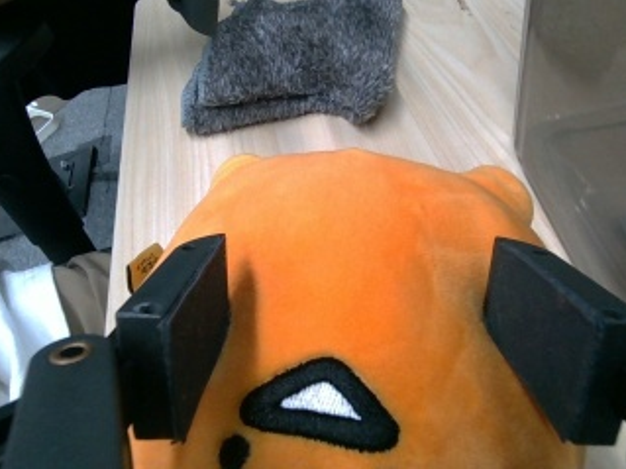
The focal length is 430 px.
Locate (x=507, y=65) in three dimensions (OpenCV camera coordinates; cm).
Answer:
(12.1, -10.6, 26.4)

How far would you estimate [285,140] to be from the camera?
26.3 cm

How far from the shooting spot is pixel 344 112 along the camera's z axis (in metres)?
0.254

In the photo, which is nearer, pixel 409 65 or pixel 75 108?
pixel 409 65

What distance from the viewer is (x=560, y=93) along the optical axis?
0.152m

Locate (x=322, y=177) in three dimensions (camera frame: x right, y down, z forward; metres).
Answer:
(0.003, -0.017, 0.125)

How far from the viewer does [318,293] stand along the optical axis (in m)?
0.094

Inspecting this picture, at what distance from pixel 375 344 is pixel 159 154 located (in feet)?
0.768

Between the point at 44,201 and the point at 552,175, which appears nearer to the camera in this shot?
the point at 552,175

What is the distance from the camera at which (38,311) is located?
305 millimetres

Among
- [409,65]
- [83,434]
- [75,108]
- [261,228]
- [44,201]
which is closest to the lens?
[83,434]

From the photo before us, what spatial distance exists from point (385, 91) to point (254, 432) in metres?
0.205

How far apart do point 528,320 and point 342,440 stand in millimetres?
42

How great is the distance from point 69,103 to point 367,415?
72.91 inches

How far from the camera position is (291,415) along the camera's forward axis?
8.2cm

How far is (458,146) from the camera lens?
23.3 cm

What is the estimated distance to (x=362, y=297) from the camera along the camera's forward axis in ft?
0.305

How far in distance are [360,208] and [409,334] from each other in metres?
0.035

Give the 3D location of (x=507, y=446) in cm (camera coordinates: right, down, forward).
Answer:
(3.6, 4.0, 7.9)

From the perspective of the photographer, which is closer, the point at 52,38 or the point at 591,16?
the point at 591,16

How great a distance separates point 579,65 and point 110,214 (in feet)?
4.116

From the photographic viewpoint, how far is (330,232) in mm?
103

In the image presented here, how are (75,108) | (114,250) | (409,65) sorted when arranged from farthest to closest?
(75,108), (409,65), (114,250)
